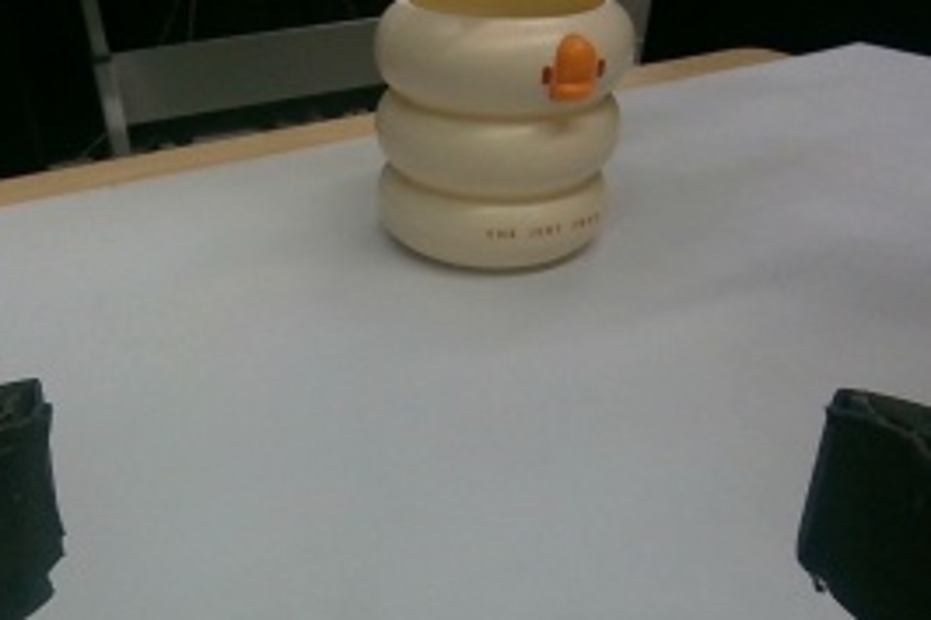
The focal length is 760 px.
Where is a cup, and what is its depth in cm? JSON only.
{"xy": [502, 50], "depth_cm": 26.9}
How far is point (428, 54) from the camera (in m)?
0.280
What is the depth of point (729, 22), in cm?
111.2
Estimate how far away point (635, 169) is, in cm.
41.1
